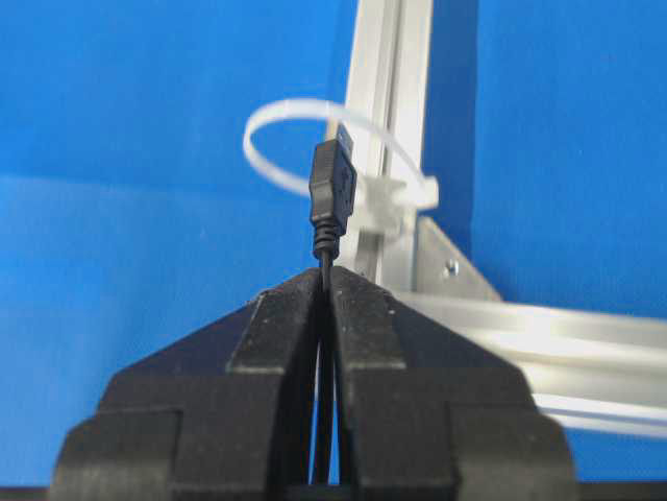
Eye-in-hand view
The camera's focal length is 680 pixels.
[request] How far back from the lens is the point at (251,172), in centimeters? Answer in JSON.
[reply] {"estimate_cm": 26.5}
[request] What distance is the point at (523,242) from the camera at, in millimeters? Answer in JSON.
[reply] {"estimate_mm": 250}
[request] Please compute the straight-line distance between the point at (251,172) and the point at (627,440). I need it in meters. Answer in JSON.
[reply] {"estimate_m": 0.163}
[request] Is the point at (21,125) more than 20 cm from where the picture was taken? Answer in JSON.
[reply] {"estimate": true}
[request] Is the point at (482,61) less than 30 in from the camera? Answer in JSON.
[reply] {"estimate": true}
